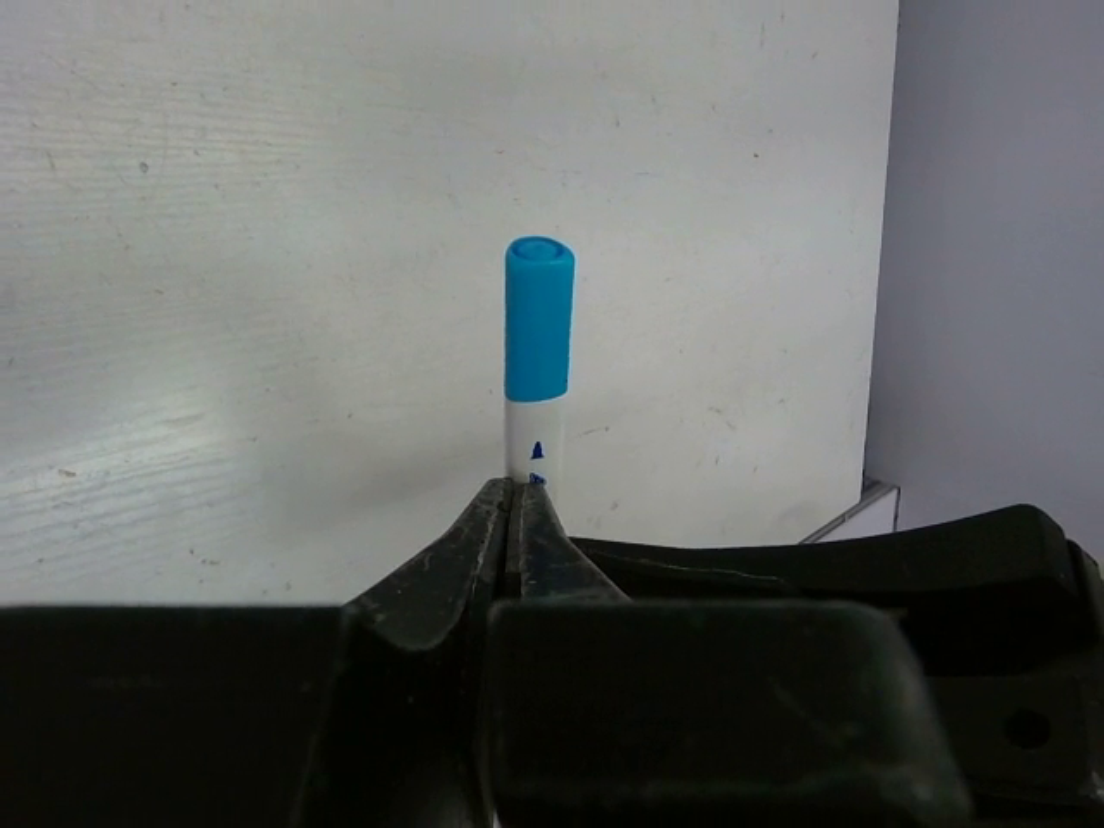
Give me the width of the blue-capped marker, please. 1.2 cm.
